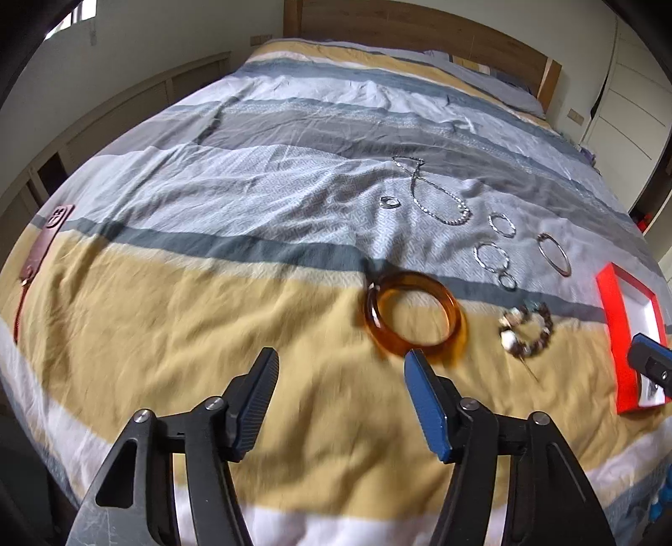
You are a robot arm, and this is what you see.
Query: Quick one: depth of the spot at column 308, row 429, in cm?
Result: 13.9
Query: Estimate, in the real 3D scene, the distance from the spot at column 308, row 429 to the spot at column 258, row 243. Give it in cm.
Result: 15.1
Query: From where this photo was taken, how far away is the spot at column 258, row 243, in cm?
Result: 21.1
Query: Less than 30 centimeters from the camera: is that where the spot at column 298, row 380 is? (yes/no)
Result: yes
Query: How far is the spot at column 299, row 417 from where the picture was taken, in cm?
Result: 14.2
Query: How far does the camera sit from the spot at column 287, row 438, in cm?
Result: 13.5
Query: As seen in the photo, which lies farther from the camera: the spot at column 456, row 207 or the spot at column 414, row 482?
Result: spot at column 456, row 207
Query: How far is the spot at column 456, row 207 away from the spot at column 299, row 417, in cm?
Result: 26.8
